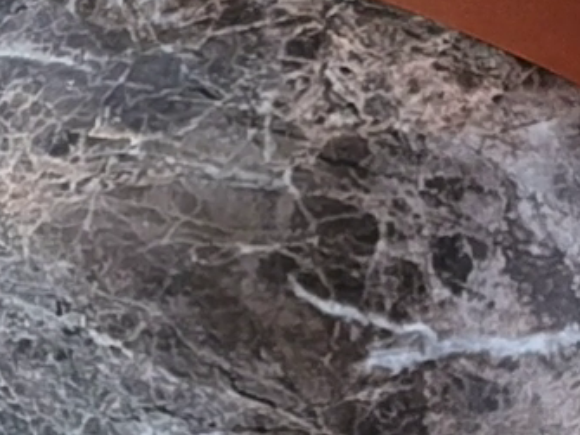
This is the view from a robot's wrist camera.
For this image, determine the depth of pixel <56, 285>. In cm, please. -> 10.0cm or so.
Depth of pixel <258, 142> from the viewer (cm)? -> Close to 10.3cm.
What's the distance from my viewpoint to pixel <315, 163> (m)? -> Maybe 0.102m.
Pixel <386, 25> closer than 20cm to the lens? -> Yes.
